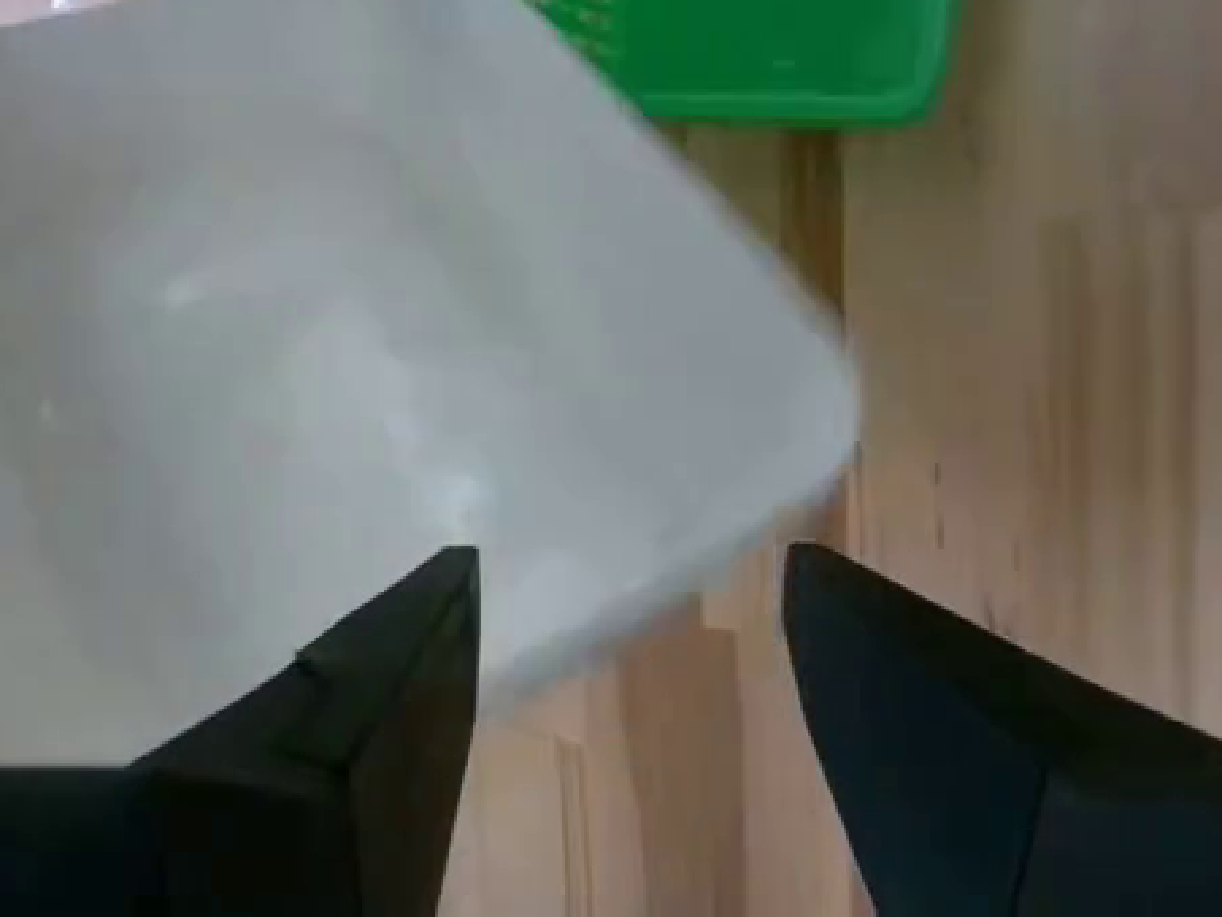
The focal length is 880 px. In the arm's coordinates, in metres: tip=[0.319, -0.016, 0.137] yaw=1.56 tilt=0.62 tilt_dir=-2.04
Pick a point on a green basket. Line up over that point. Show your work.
Green basket: at (793, 33)
Going straight down, the gripper lands at: (907, 465)
Error right in the image ≈ -0.031 m
Error up in the image ≈ 0.119 m
Image right, in the arm's axes = (cos(yaw), sin(yaw)) = (cos(1.56), sin(1.56)) = (0.011, 1.000)
Image up, in the arm's axes = (-sin(yaw), cos(yaw)) = (-1.000, 0.011)
Move = error right · image right + error up · image up = -0.031 · (0.011, 1.000) + 0.119 · (-1.000, 0.011) = (-0.119, -0.030) m
New position = tip + move = (0.319, -0.016) + (-0.119, -0.030) = (0.200, -0.046) m
Length of the move = √((-0.119)² + (-0.030)²) = 0.123 m
Lined up to begin with (within 0.02 m)? 0.123 ≥ 0.02, so no
